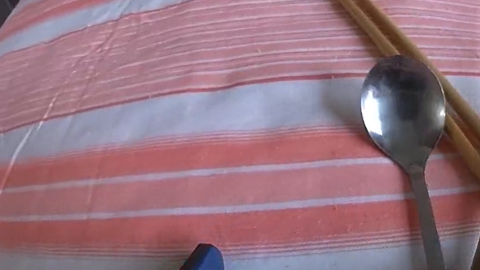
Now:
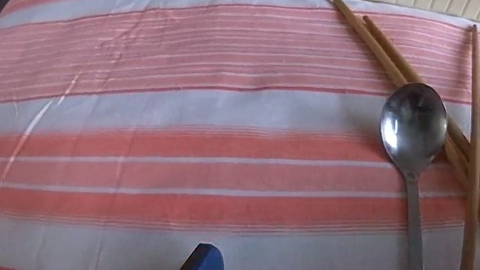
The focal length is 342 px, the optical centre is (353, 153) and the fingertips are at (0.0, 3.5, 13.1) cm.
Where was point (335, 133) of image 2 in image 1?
[319, 127]
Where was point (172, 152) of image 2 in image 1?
[140, 169]
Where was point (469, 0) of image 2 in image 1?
out of view
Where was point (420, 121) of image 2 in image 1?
[407, 102]
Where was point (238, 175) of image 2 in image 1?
[206, 190]
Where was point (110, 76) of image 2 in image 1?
[84, 93]
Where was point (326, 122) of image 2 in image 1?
[308, 115]
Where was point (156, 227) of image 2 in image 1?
[128, 255]
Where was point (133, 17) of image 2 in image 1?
[107, 27]
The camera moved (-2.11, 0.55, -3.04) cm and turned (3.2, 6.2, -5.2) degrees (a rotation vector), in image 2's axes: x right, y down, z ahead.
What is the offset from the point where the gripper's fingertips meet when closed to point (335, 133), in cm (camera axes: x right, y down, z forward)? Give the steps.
Match in image 1: (319, 127)
Lens distortion: small
Corrected for the turn = (319, 127) rotated by (-3.2, -6.2, 5.2) degrees = (283, 141)
Shift in x = 283 - 335 = -52 px
Pixels from centre = 283 - 353 = -70 px
Depth = (focal length * move right - pixels from centre * move ahead) / shift = (342 * (-2.11) - (-70) * (-3.04)) / (-52) = (-721.62 - 212.8) / (-52) = -934.42 / (-52) = 18.0 cm
Right of the camera = (x - centre x) * depth / focal length = (335 - 353) * 18.0 / 342 = -0.9 cm
Down from the camera = (y - centre y) * depth / focal length = (133 - 153) * 18.0 / 342 = -1.1 cm
From the fingertips = (right, down, depth) - fingertips = (-0.9, -1.1, 18.0) - (0.0, 3.5, 13.1) = (-0.9, -4.6, 4.9) cm
Between the fingers? no
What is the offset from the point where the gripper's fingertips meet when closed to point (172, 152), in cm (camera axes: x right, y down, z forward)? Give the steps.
Match in image 1: (140, 169)
Lens distortion: too large to triangulate
Estimated depth: about 15.0 cm
Right of the camera: about -8.8 cm
Down from the camera: about 0.0 cm
From the fingertips = (right, down, depth) - fingertips = (-8.8, 0.0, 15.0) - (0.0, 3.5, 13.1) = (-8.8, -3.5, 1.9) cm
Between the fingers? no
